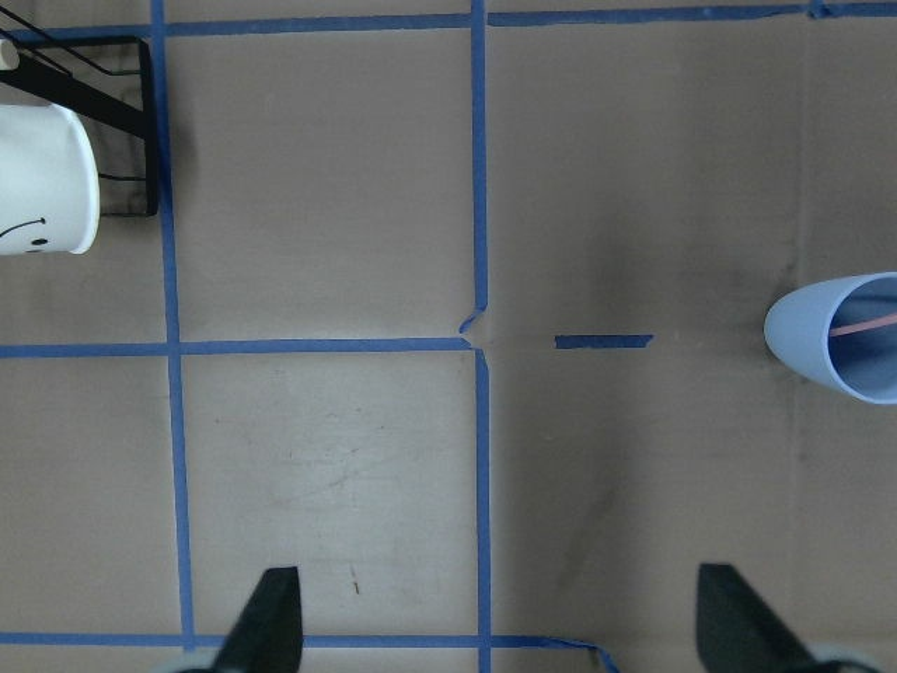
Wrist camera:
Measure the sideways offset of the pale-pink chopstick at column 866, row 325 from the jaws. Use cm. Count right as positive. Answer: 27.4
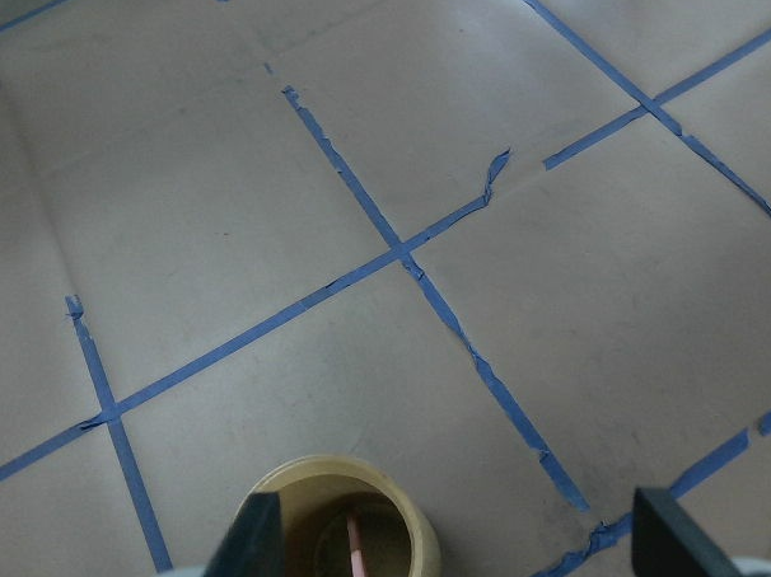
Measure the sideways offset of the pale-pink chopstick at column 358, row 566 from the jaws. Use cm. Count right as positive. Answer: -3.7
